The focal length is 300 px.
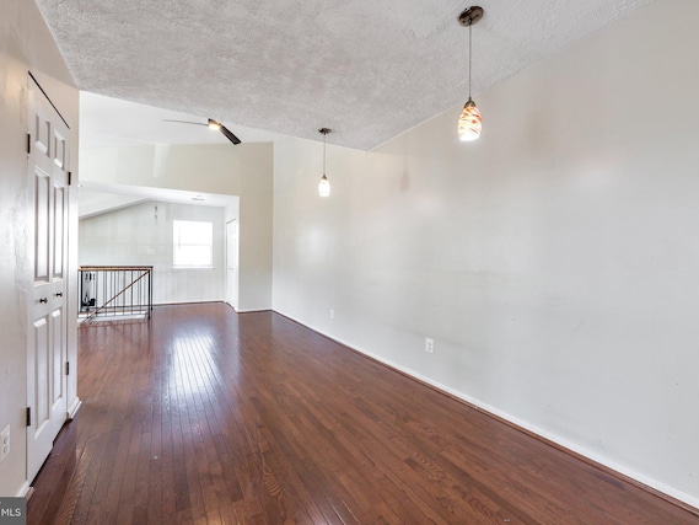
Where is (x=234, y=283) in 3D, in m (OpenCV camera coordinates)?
(-2.69, 0.48, 6.87)

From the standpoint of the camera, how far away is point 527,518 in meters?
1.49

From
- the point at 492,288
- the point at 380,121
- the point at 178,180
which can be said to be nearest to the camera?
the point at 492,288

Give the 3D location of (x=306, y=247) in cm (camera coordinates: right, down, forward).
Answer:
(-78, -26, 533)

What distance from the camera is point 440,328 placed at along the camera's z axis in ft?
9.51

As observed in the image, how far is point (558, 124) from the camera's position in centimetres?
210

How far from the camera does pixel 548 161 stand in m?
2.14

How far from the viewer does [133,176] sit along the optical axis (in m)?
5.53

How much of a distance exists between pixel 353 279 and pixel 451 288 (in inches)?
62.3

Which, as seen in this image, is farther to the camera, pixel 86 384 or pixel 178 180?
pixel 178 180

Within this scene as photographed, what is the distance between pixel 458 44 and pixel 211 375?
3.48 metres

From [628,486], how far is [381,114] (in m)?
3.09

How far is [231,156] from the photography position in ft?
20.9

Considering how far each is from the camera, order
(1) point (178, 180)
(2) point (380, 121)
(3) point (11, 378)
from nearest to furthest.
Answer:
(3) point (11, 378), (2) point (380, 121), (1) point (178, 180)

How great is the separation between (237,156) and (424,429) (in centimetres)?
622

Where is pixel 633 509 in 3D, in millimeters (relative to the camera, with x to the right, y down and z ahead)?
(1382, 1209, 1567)

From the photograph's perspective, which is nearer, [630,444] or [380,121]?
[630,444]

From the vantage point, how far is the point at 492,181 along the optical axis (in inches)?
97.2

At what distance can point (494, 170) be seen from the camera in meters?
2.45

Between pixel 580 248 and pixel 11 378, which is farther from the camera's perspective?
pixel 580 248

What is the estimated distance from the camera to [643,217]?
5.76 feet

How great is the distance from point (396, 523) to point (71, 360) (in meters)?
2.50

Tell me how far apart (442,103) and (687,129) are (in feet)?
5.14
